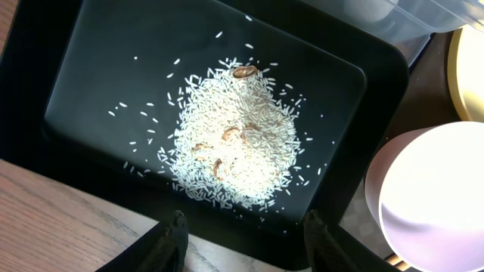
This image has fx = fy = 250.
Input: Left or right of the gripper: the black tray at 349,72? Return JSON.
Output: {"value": "right"}
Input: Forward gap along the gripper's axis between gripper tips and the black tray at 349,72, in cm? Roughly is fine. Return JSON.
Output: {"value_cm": 15}
